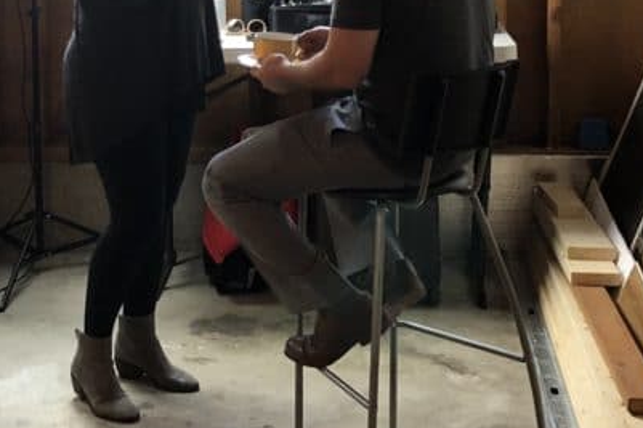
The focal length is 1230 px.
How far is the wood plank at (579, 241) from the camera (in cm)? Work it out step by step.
Edges: (548, 182), (604, 287)
Actual size ≈ 32.9 cm
Size in pixels = √((604 - 548)² + (287 - 182)²) = 119 px
Distance from the camera = focal length × actual size / size in pixels = 1230 × 32.9 / 119 = 340.1 cm
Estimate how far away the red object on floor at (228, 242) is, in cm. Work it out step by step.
Edges: (201, 226), (292, 222)
Actual size ≈ 28.7 cm
Size in pixels = √((292 - 201)² + (226 - 222)²) = 91 px
Distance from the camera = focal length × actual size / size in pixels = 1230 × 28.7 / 91 = 387.9 cm
